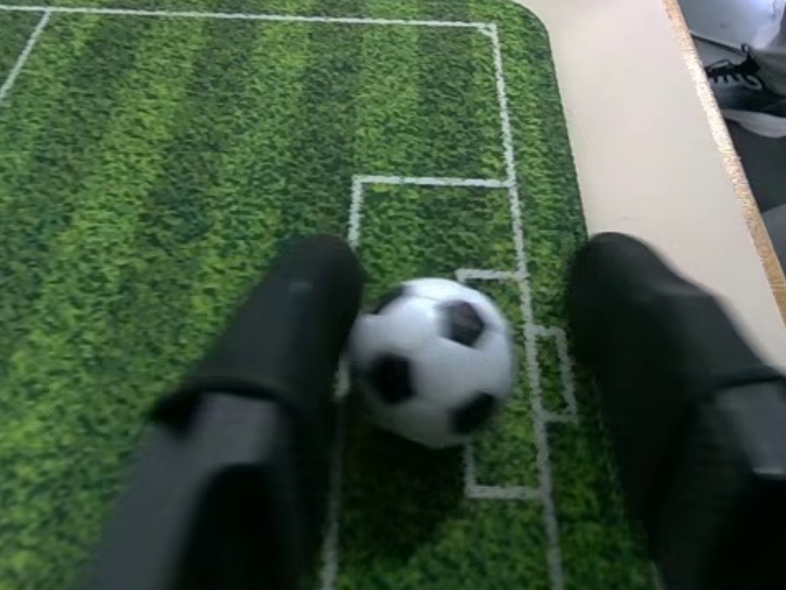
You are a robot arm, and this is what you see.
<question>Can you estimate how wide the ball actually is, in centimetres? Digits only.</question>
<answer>2.4</answer>
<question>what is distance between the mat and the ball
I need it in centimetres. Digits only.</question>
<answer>7.7</answer>
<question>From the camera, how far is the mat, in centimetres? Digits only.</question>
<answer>12.9</answer>
